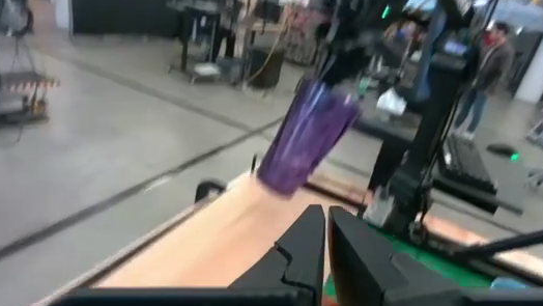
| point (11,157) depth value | 2165 mm. |
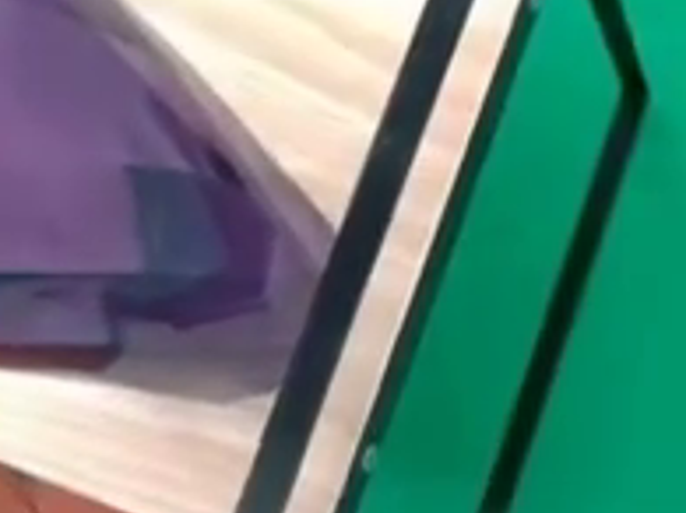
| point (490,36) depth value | 287 mm. |
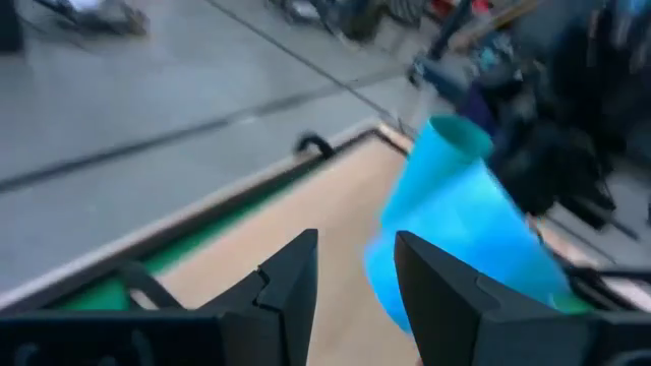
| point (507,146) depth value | 239 mm. |
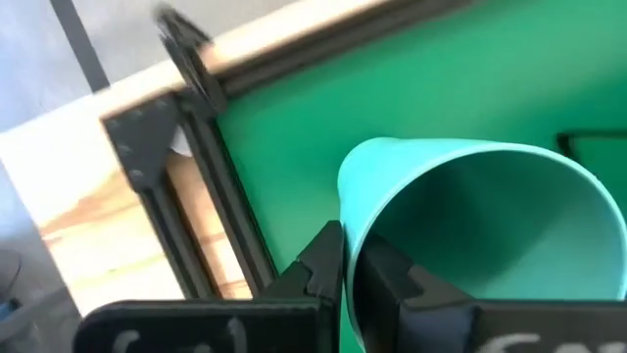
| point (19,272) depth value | 1067 mm. |
